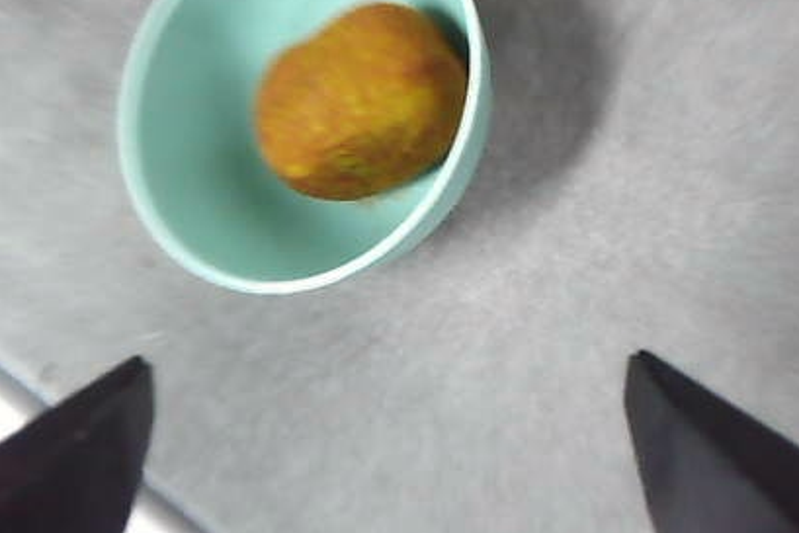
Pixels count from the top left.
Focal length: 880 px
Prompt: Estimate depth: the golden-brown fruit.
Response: It's roughly 10.2 inches from the lens.

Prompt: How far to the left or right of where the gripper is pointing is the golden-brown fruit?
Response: It's 0.3 inches to the left.

